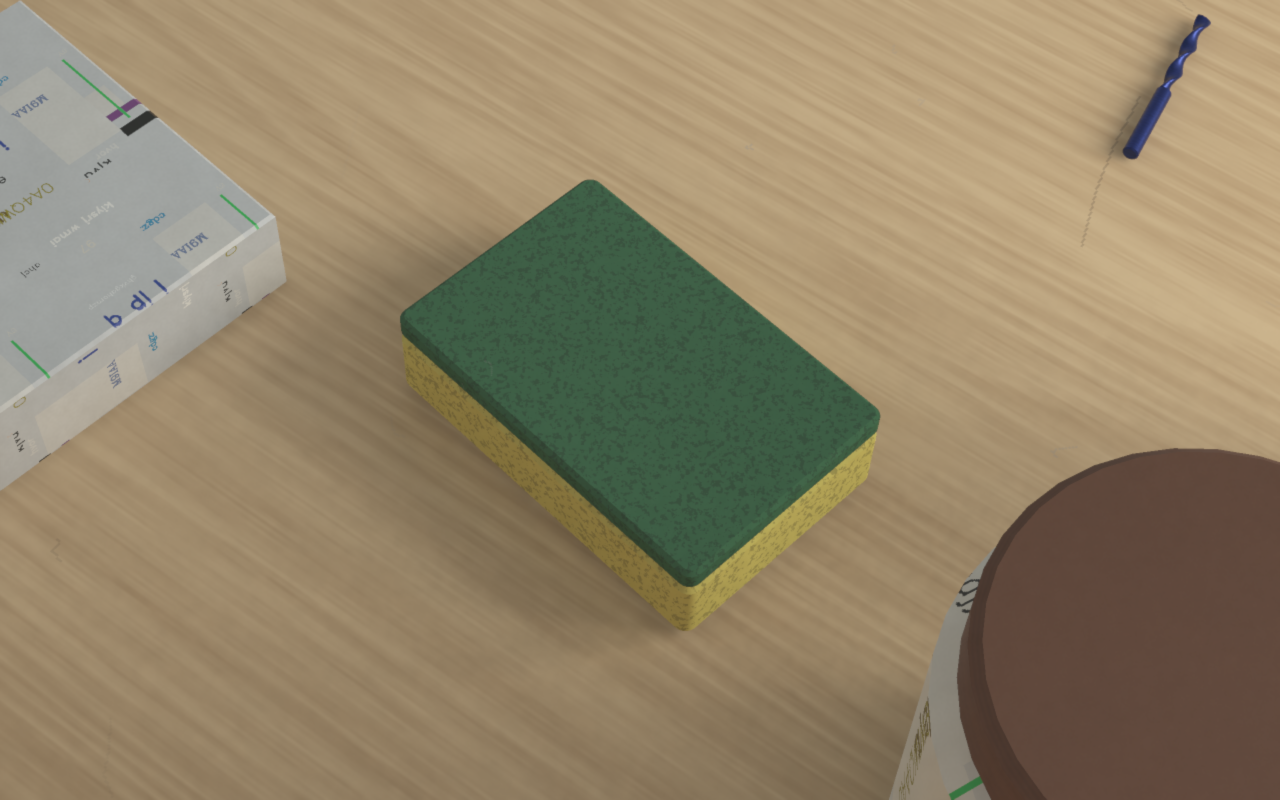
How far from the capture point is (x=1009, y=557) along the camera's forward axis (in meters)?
0.34

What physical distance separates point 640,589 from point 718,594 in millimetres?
17

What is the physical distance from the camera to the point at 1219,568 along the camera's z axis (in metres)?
0.34

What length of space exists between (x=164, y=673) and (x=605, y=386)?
4.26 inches

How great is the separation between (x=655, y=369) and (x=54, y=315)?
0.13 metres

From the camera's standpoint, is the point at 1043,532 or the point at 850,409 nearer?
the point at 1043,532

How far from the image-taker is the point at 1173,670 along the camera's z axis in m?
0.33

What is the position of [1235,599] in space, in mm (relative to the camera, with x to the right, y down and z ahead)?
(93, 31, 339)

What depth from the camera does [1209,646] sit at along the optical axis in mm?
334

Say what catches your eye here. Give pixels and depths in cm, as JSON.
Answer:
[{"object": "sponge", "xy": [639, 400], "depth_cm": 45.4}]

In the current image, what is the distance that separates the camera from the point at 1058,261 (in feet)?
1.68

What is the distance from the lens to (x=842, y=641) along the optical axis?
0.45m

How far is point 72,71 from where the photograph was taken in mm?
502

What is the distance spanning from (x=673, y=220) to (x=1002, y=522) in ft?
0.35

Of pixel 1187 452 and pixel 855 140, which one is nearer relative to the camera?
pixel 1187 452

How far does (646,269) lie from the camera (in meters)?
0.47

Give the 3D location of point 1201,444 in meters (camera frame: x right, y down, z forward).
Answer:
(0.125, 0.010, 0.483)

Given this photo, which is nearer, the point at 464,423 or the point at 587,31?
the point at 464,423
